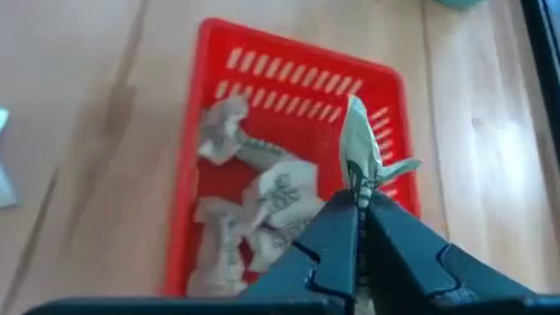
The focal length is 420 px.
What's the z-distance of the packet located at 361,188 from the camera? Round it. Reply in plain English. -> The packet located at 361,188 appears at a camera distance of 10 cm.
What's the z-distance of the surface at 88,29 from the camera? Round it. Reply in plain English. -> The surface at 88,29 appears at a camera distance of 24 cm.
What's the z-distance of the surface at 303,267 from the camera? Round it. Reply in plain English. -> The surface at 303,267 appears at a camera distance of 7 cm.
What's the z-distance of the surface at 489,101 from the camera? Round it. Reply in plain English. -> The surface at 489,101 appears at a camera distance of 34 cm.
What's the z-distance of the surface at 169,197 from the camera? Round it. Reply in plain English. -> The surface at 169,197 appears at a camera distance of 22 cm.
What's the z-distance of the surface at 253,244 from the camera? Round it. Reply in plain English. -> The surface at 253,244 appears at a camera distance of 21 cm.
